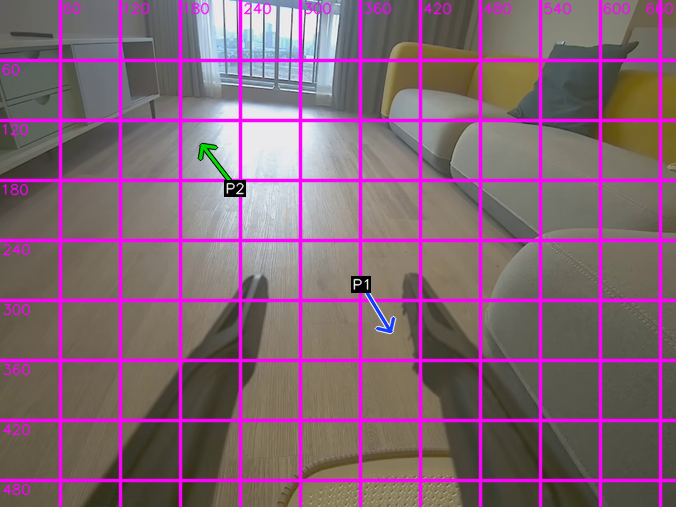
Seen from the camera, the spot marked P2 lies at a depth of 1.92 m.
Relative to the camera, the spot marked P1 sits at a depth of 0.83 m.
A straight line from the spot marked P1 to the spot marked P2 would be 1.60 m long.
